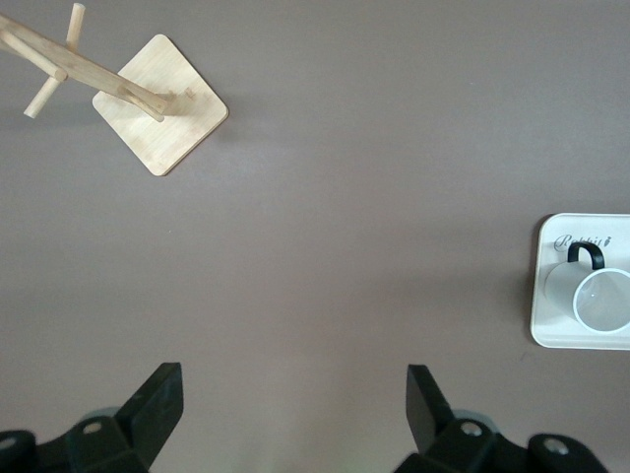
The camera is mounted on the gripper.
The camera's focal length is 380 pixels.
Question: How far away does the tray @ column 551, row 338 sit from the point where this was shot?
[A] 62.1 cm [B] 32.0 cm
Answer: A

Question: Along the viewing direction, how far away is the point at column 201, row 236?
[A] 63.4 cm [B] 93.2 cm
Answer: A

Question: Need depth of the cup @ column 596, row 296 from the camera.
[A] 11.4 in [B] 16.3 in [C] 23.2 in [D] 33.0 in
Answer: C

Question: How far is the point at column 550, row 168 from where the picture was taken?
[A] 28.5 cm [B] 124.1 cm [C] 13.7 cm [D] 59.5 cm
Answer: D

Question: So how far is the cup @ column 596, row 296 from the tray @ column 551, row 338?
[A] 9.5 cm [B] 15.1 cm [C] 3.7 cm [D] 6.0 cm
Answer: A

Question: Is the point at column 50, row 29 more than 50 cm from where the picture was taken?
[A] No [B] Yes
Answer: B

